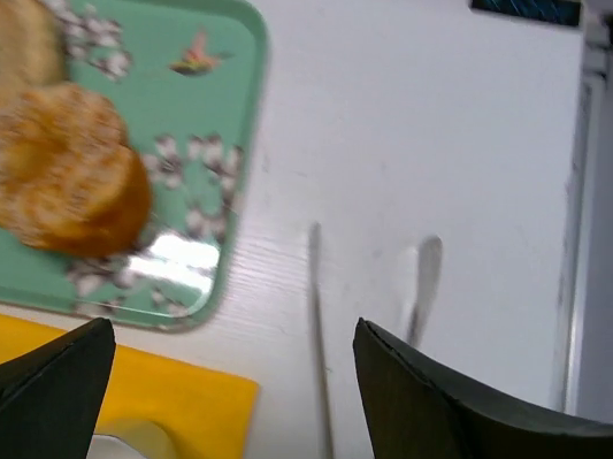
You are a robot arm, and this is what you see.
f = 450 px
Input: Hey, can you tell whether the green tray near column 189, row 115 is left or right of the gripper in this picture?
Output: Left
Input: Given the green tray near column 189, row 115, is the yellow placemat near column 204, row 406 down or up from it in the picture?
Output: Down
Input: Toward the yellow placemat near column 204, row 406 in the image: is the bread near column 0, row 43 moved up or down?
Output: Down
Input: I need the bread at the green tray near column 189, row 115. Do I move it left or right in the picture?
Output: Right
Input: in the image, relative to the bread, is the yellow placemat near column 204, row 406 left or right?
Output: Right
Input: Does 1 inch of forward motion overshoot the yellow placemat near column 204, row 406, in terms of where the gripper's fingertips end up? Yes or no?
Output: No
